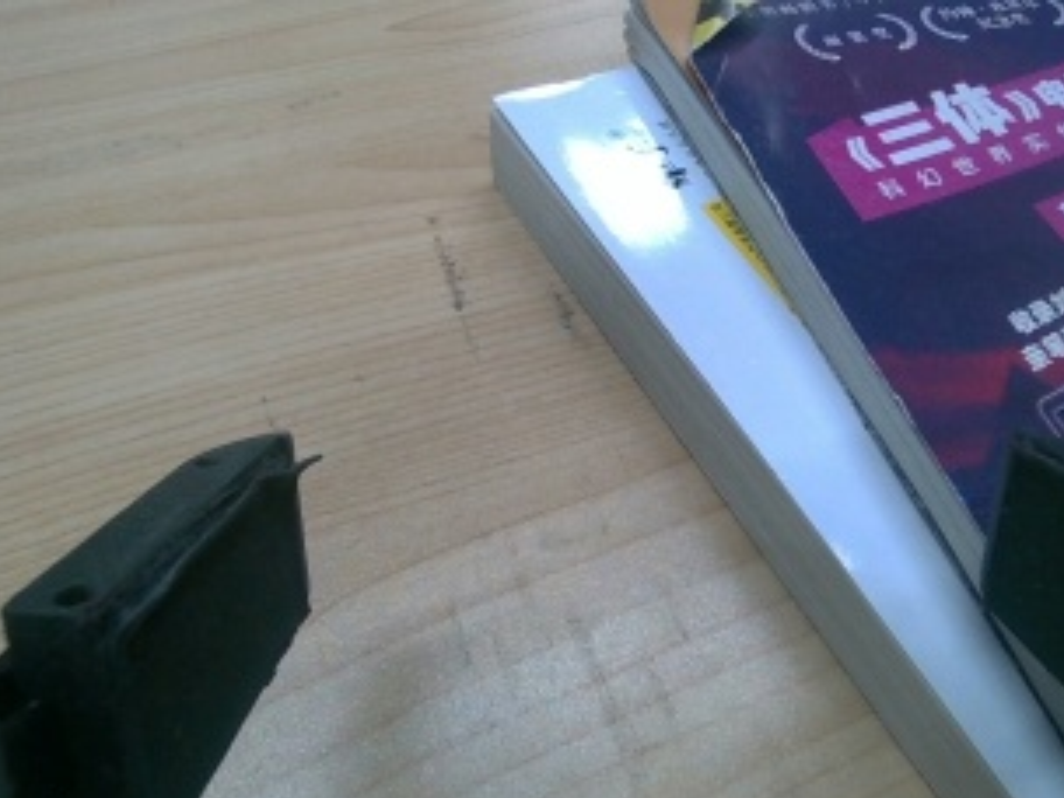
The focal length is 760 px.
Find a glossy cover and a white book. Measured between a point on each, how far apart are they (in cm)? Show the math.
Glossy cover: at (1027, 155), depth ~ 15.3 cm
White book: at (600, 173), depth ~ 15.8 cm
Offset across the image ~ 8.7 cm
Depth offset = 15.8 - 15.3 = 0.5 cm
Distance = sqrt(offset across the image**2 + depth offset**2) = sqrt(8.7**2 + 0.5**2) = 8.7 cm
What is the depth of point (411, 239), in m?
0.174
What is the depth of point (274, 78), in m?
0.205
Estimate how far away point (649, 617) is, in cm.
12.8
